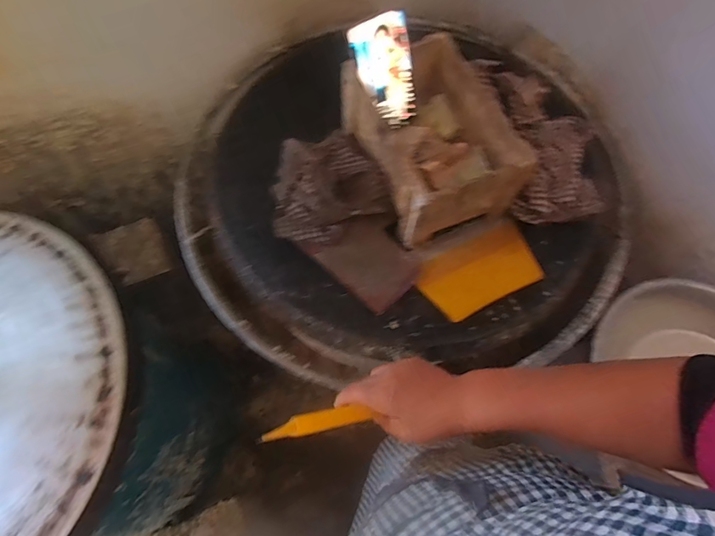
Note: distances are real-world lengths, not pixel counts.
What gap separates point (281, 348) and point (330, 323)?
0.085 metres

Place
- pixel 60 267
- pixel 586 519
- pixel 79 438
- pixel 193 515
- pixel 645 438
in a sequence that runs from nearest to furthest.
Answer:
pixel 586 519, pixel 645 438, pixel 79 438, pixel 60 267, pixel 193 515

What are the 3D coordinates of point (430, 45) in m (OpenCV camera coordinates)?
(0.107, -0.329, 0.610)

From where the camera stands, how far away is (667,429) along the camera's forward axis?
30.2 cm

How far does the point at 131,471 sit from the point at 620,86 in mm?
1035

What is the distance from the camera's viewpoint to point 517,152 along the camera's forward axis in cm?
54.0

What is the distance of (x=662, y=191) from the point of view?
729 mm

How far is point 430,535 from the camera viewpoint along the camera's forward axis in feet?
0.975

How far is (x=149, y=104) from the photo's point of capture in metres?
0.872

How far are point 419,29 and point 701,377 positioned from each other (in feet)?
2.726

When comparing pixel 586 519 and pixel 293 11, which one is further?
pixel 293 11

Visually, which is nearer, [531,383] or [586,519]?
[586,519]

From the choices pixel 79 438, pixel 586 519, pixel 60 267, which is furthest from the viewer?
pixel 60 267

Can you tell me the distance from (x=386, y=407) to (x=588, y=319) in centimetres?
40.2

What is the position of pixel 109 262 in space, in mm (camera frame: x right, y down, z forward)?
(-660, -13, 1030)

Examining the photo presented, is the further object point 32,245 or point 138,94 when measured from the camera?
point 138,94

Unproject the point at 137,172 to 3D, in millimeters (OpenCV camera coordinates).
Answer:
(-568, -245, 1007)

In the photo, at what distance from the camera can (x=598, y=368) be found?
1.122 feet

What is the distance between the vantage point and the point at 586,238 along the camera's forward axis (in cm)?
64.2

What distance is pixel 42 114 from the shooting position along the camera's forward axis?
807 mm

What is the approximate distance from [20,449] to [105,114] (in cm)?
66.1

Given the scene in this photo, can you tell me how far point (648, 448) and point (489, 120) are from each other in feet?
1.401

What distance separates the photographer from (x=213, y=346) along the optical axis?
118.1 centimetres
